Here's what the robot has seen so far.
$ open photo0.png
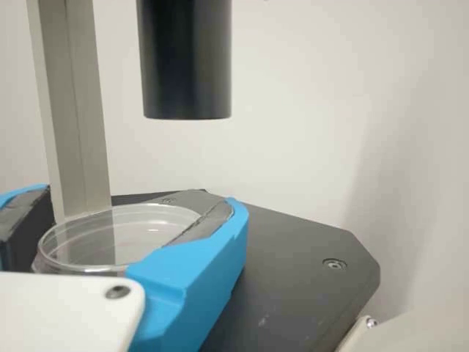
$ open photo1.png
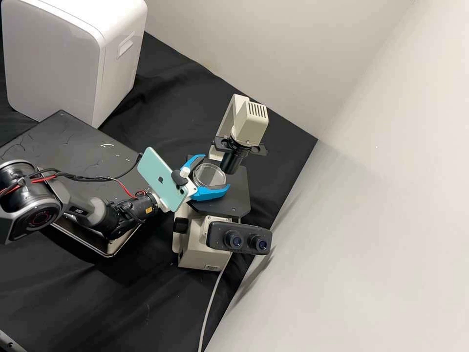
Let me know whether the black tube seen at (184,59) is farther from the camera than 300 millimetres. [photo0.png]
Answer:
No
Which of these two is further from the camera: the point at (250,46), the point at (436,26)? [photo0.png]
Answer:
The point at (250,46)
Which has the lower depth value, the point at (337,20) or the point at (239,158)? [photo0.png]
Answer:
The point at (337,20)
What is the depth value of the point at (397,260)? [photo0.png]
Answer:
About 317 millimetres
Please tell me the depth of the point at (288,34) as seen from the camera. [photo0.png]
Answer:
About 366 millimetres
